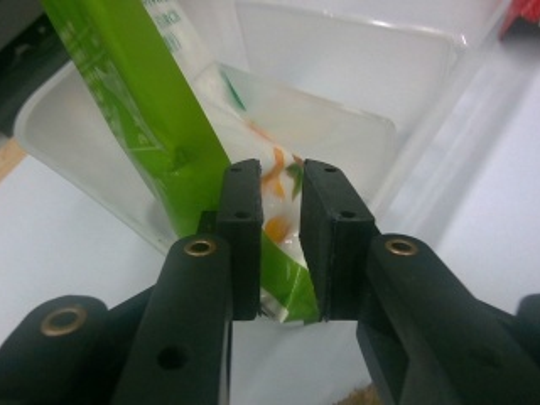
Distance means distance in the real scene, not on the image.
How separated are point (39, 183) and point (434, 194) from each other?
26.8cm

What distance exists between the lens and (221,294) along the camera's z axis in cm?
6.2

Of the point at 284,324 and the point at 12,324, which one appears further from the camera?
the point at 12,324

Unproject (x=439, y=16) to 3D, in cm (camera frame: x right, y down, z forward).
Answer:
(12.1, -13.4, 26.5)

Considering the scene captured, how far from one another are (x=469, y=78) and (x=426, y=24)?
0.072 metres

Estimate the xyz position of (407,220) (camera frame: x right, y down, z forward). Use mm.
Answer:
(71, 9, 191)

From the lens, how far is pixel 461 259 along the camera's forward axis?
0.577ft

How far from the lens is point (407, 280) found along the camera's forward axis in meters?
0.067

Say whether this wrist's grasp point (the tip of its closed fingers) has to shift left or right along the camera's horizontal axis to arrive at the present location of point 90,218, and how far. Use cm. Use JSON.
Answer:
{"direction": "left", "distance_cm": 11.9}

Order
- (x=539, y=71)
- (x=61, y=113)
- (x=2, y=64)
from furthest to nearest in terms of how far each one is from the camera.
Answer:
(x=2, y=64) → (x=539, y=71) → (x=61, y=113)

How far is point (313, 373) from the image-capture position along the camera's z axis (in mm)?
163

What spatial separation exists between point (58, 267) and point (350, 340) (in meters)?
0.178

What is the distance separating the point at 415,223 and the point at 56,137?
0.179m

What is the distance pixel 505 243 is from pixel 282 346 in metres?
0.115

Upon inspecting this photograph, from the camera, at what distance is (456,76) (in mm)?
182

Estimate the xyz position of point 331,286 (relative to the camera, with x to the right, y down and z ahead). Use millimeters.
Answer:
(14, 20, 87)

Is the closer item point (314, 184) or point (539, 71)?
point (314, 184)

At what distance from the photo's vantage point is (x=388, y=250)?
7.6cm

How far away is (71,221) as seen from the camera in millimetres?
239

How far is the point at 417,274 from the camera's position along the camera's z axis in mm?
69

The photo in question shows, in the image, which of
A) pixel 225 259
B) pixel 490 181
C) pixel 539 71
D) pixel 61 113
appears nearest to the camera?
pixel 225 259

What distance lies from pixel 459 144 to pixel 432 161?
19mm

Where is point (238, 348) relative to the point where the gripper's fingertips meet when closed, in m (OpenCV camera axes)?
(-0.016, 0.075, 0.067)

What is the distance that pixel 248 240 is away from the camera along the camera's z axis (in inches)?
3.24

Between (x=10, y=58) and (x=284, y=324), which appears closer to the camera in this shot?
(x=284, y=324)

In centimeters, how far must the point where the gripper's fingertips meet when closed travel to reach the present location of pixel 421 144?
12.0

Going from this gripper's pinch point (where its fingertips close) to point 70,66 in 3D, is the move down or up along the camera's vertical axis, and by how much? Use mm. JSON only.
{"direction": "up", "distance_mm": 58}
